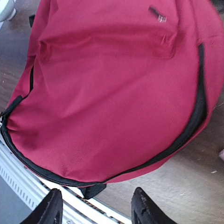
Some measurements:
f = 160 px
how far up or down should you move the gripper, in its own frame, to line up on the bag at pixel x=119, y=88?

up by 0.036 metres

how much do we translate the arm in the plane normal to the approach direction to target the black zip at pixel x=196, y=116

right by 0.106 metres, up by 0.024 metres

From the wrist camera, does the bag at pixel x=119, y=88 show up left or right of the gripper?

right

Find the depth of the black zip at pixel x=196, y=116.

~0.142 metres

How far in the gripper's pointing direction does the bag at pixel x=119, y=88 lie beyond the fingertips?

~0.120 metres

